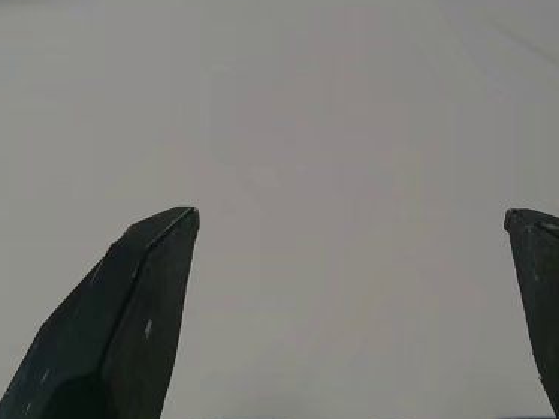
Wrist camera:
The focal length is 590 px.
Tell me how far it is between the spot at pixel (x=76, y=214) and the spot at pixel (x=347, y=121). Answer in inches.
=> 5.7 inches
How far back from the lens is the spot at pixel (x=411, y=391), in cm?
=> 21.2 centimetres
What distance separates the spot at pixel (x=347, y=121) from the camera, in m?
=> 0.309 metres
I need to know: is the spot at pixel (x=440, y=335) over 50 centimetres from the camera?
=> no
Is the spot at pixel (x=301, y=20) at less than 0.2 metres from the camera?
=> no
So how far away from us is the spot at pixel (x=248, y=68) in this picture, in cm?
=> 32.5 centimetres
